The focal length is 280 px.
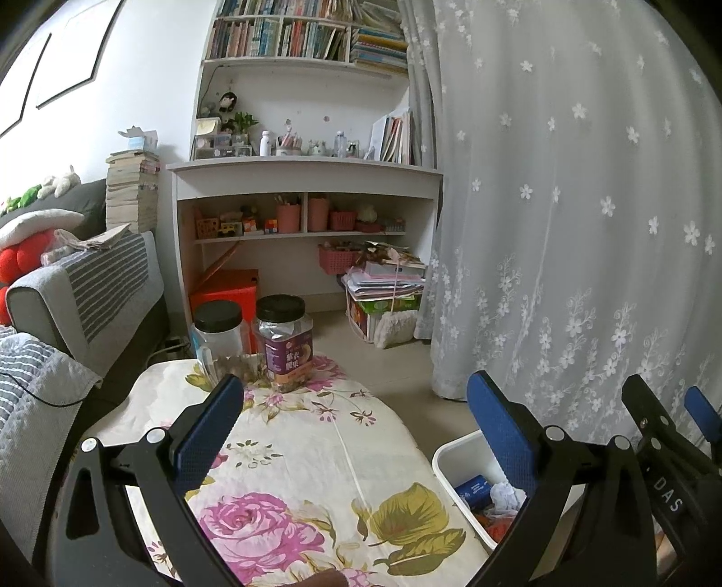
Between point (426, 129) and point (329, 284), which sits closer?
point (426, 129)

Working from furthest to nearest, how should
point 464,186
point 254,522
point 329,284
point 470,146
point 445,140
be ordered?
1. point 329,284
2. point 445,140
3. point 464,186
4. point 470,146
5. point 254,522

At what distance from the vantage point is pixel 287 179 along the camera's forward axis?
834 millimetres

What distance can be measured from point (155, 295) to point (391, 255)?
1000 mm

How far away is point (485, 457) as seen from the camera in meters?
0.45

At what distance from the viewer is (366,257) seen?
1.14 metres

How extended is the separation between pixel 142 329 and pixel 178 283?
35.2cm

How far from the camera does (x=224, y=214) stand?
1044 millimetres

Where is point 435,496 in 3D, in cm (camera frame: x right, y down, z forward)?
(10.9, 27.1, 30.0)

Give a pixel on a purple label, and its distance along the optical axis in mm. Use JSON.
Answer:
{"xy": [286, 343], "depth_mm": 476}

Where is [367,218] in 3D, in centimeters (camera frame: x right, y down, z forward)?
(5.2, -35.9, 121.2)

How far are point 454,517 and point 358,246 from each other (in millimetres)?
1176

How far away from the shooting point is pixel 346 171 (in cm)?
88.2

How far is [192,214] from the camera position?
94.4cm

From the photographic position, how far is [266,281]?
4.388 ft

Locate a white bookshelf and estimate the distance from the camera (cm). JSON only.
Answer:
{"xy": [306, 176], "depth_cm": 84.8}

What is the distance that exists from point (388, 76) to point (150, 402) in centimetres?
155.8

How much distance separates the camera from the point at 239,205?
1.12 metres

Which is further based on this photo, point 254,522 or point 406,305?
point 406,305
